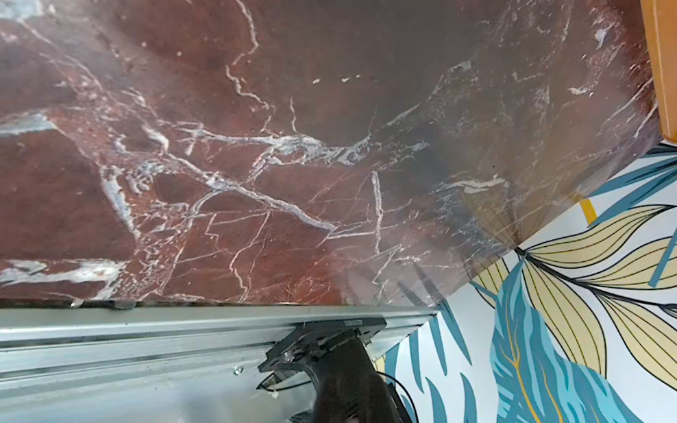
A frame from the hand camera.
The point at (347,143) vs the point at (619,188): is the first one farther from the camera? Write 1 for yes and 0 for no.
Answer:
0
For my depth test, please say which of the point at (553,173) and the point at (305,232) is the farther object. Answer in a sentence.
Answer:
My answer is the point at (553,173).
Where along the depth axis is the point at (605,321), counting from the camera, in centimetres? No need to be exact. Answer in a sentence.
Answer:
It's about 70 cm away.
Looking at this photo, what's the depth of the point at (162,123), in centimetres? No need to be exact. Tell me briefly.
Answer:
Roughly 17 cm from the viewpoint.
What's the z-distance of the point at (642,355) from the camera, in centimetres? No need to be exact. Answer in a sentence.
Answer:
It's 68 cm away.
